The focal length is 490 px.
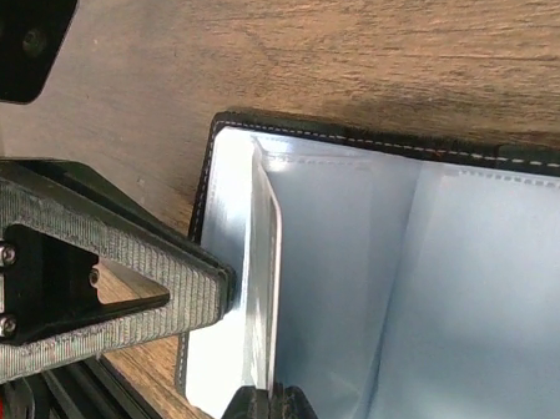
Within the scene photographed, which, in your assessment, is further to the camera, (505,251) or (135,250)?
(135,250)

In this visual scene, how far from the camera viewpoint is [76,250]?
163mm

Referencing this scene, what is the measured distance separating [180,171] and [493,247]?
0.125 meters

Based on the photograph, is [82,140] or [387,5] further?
[82,140]

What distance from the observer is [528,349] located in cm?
9.5

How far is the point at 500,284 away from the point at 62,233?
109 millimetres

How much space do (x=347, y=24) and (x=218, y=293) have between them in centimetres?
8.2

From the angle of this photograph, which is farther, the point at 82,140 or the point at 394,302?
the point at 82,140

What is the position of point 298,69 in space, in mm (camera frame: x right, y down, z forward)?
(5, -42, 148)

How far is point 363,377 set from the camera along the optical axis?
0.123 meters

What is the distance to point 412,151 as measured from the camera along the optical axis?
0.118 m

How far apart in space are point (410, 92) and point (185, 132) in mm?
98

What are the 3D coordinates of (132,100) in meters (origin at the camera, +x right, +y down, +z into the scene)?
(-0.067, -0.050, 0.223)

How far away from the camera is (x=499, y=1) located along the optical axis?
0.350ft

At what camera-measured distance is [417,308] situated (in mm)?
113

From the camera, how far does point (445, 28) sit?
0.378 feet

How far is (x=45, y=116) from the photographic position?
1.011 ft
